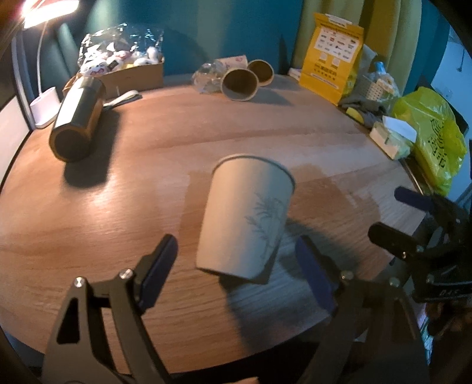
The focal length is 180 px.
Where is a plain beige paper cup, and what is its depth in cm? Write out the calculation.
Pixel: (251, 190)
Edges: (205, 207), (284, 224)
Apparent size = √((284 − 205)² + (224 − 207)²) = 81 px
Physical size ≈ 5.5 cm
Distance from the camera = focal length × physical size ÷ apparent size = 180 × 5.5 ÷ 81 = 12.2 cm
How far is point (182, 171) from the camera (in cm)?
20.0
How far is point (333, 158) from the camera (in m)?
0.256
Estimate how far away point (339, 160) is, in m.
0.257
